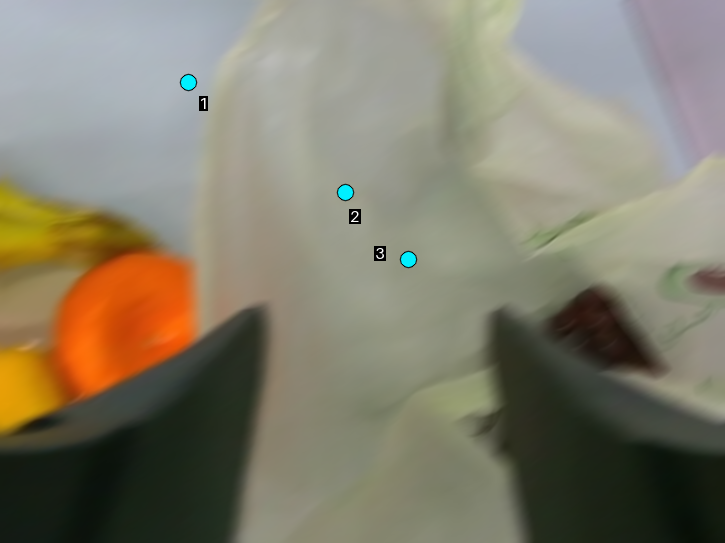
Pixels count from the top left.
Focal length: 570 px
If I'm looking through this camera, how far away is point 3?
Depth: 0.378m.
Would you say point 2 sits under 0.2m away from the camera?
No.
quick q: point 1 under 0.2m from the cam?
No.
